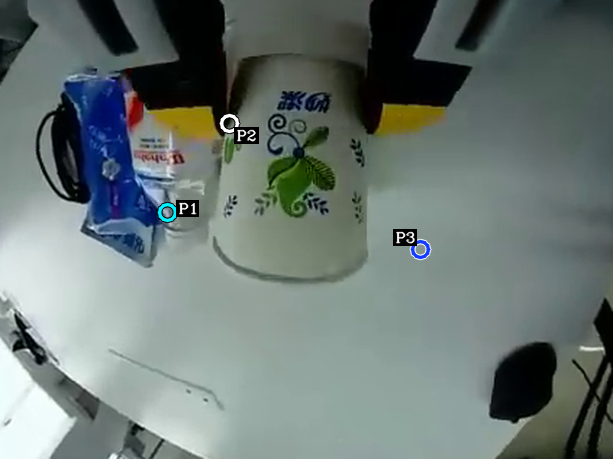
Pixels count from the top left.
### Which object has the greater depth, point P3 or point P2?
point P3

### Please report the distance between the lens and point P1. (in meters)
0.187

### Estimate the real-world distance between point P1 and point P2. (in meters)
0.106

